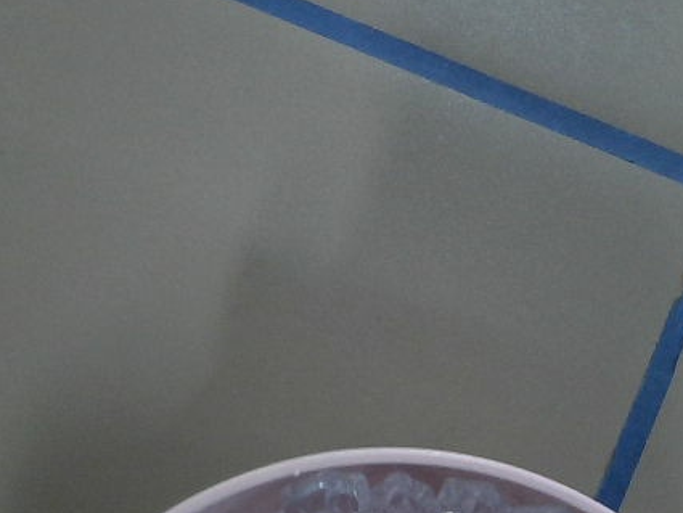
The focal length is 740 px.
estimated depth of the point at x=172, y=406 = 27.2 centimeters
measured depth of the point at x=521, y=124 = 27.8 centimeters
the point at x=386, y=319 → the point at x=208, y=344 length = 6.6 centimeters
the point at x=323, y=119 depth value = 27.9 centimeters
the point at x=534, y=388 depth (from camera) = 27.0 centimeters
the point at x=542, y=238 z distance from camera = 27.5 centimeters
